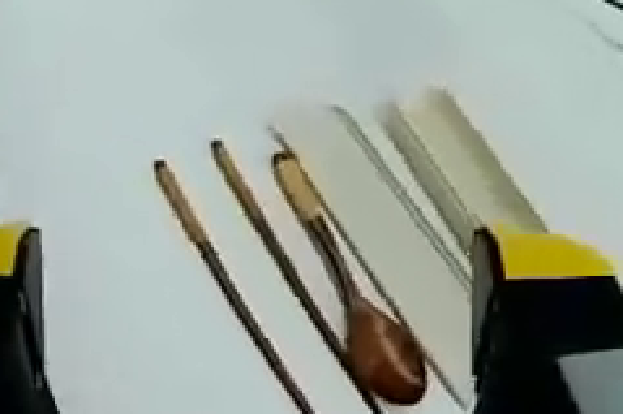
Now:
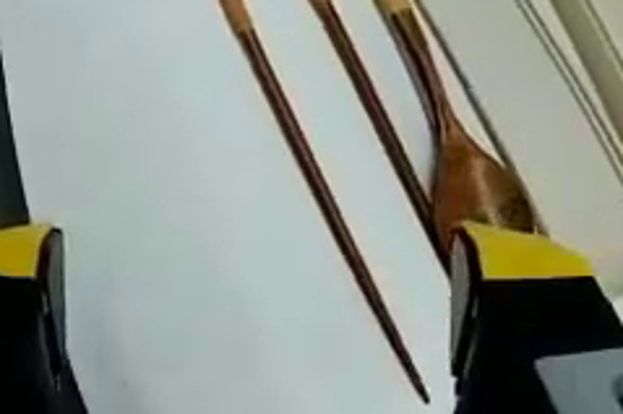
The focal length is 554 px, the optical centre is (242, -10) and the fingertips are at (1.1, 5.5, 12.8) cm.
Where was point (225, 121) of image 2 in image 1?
[192, 310]
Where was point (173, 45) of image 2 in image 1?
[146, 250]
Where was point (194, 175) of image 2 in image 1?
[174, 347]
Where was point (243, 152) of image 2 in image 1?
[208, 328]
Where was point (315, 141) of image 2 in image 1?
[260, 319]
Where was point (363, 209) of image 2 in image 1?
[300, 362]
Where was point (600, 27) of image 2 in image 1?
[469, 217]
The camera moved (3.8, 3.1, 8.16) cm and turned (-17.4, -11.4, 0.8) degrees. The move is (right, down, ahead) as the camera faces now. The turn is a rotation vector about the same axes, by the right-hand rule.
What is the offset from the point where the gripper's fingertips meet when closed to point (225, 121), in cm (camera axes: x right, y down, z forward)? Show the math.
Match in image 1: (192, 310)
Lens distortion: too large to triangulate
Depth ≈ 22.1 cm
Right of the camera = (x − centre x) × depth / focal length = (225 − 242) × 22.1 / 554 = -0.7 cm
Down from the camera = (y − centre y) × depth / focal length = (121 − (-10)) × 22.1 / 554 = 5.2 cm
From the fingertips = (right, down, depth) − fingertips = (-0.7, 5.2, 22.1) − (1.1, 5.5, 12.8) = (-1.8, -0.3, 9.3) cm
Would the fingertips close on that exact spot? no
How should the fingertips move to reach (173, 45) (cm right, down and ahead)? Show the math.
Match in image 1: (146, 250)
Lens distortion: too large to triangulate
Depth ≈ 24.1 cm
Right of the camera = (x − centre x) × depth / focal length = (173 − 242) × 24.1 / 554 = -3.0 cm
Down from the camera = (y − centre y) × depth / focal length = (45 − (-10)) × 24.1 / 554 = 2.4 cm
From the fingertips = (right, down, depth) − fingertips = (-3.0, 2.4, 24.1) − (1.1, 5.5, 12.8) = (-4.1, -3.1, 11.3) cm
Would the fingertips close on that exact spot? no
